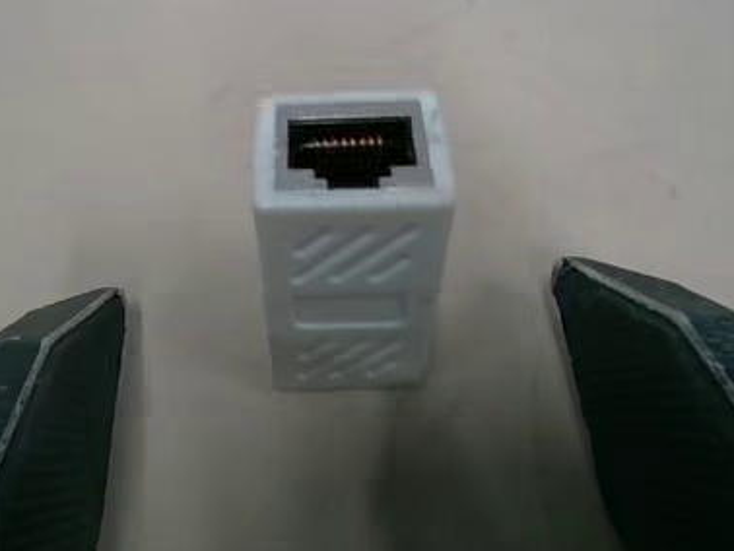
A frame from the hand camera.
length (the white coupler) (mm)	36
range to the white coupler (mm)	81
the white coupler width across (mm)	20
